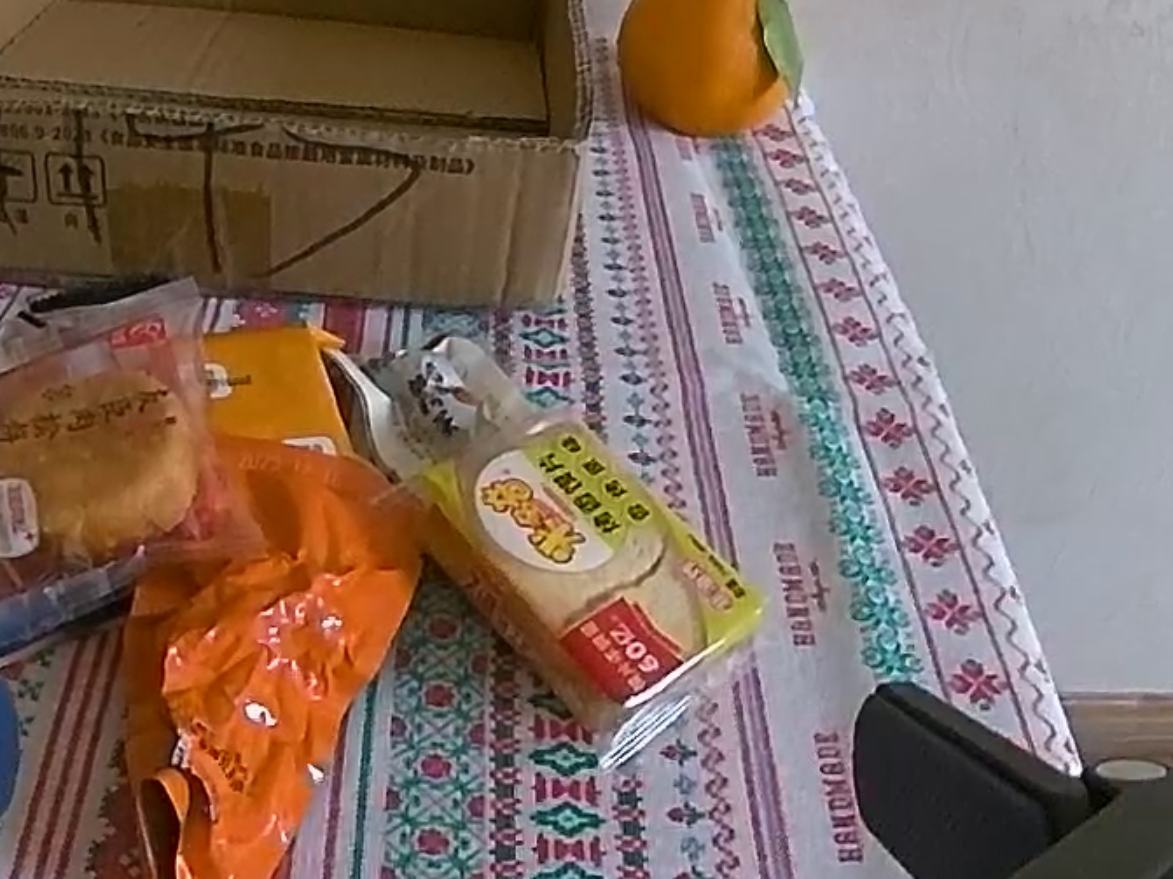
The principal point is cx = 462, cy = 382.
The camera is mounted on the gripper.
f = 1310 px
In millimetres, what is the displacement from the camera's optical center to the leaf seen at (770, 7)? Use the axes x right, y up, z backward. 151, 169, -559
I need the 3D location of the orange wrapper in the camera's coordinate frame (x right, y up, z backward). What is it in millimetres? -43, -64, -291
